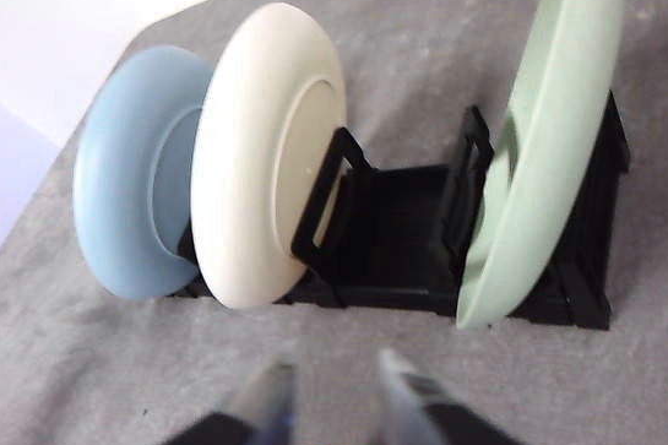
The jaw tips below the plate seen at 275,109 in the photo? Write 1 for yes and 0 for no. 1
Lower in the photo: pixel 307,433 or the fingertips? pixel 307,433
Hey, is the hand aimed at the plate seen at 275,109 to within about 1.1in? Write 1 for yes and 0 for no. 0
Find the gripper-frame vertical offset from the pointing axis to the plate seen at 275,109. up by 1.5in
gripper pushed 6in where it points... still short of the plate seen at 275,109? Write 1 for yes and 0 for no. 1
